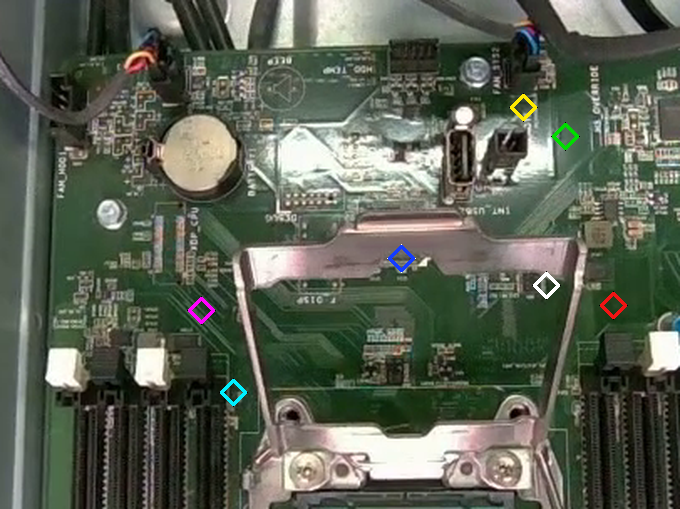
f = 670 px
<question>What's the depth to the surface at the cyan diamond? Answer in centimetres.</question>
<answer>Approximately 16.3 cm.</answer>
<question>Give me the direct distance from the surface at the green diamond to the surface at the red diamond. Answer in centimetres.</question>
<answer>Approximately 4.5 cm.</answer>
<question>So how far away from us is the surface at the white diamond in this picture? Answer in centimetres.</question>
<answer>Approximately 16.3 cm.</answer>
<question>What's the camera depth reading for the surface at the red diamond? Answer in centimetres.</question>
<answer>Approximately 16.2 cm.</answer>
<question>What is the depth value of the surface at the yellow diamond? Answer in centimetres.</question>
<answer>Approximately 17.3 cm.</answer>
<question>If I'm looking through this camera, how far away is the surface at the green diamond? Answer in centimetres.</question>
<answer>Approximately 17.1 cm.</answer>
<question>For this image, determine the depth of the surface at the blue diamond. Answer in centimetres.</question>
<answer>Approximately 16.6 cm.</answer>
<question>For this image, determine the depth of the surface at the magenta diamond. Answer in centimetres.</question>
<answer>Approximately 16.8 cm.</answer>
